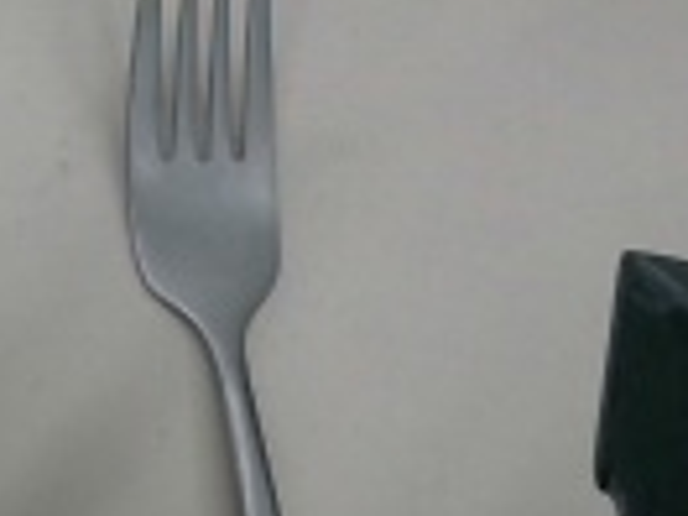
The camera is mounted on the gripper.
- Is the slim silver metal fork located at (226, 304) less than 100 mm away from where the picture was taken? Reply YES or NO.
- NO
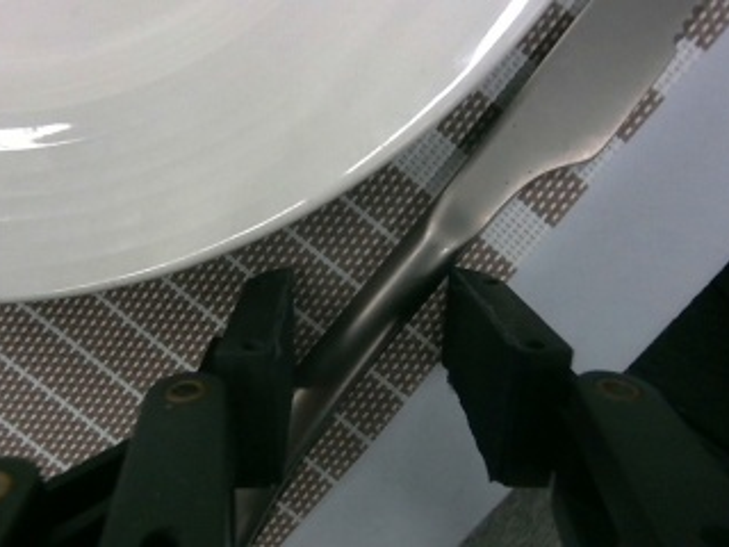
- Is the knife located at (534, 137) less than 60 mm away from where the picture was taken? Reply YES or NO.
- NO
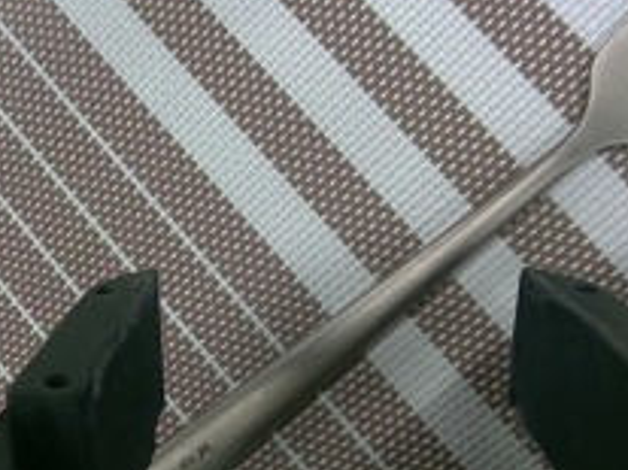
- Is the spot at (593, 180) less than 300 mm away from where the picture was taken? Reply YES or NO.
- YES
